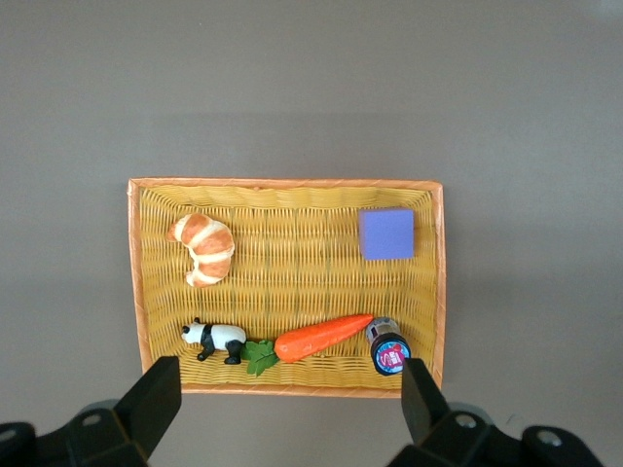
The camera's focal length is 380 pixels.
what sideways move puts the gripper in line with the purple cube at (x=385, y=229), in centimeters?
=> Looks like 9.8 cm to the right.
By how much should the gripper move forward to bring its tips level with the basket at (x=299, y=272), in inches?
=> Approx. 14.7 in.
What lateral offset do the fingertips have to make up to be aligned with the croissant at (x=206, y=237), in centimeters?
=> 12.9 cm to the left, roughly.
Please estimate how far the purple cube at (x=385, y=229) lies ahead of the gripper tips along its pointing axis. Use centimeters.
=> 30.8 cm ahead.
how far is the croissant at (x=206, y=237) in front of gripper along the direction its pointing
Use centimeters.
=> Approx. 32.6 cm.
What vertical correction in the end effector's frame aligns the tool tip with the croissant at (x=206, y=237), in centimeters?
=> Shift 3.4 cm up.
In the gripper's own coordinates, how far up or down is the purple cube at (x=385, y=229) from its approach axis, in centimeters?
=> You'd move 4.6 cm up.
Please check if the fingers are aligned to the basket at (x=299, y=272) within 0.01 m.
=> no
